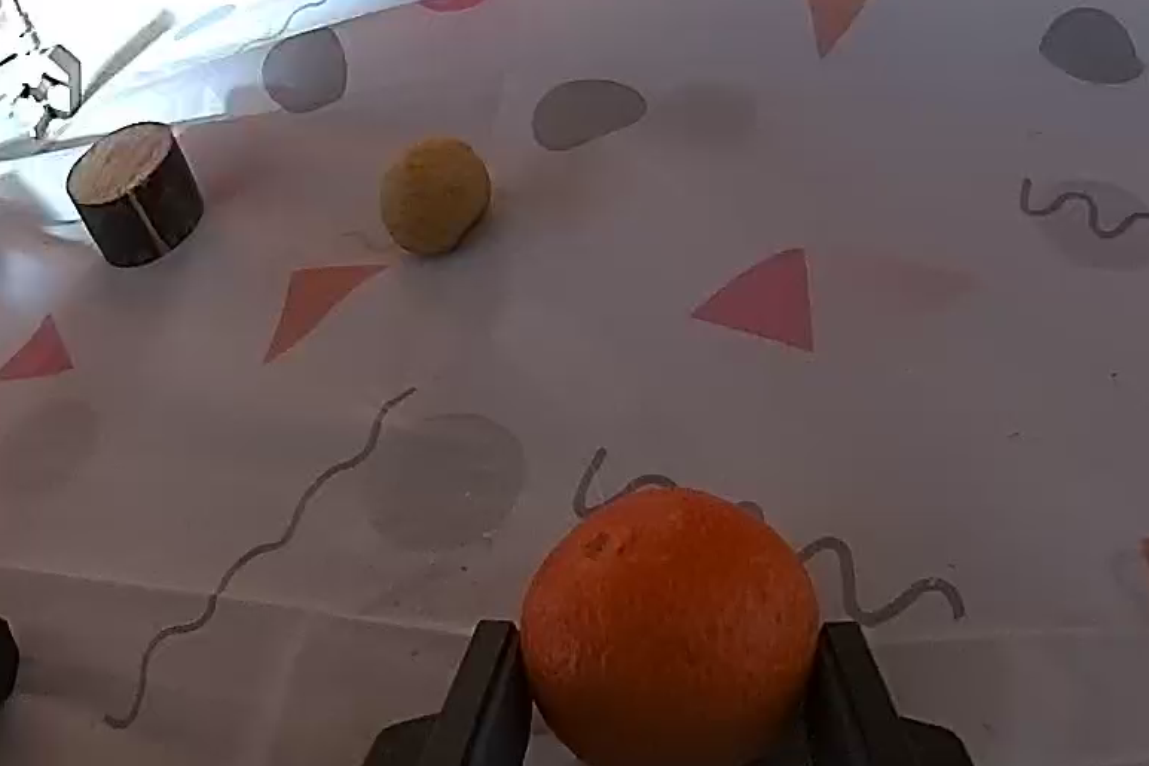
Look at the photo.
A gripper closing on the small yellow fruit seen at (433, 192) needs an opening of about three centimetres.
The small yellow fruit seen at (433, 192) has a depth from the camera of twenty centimetres.
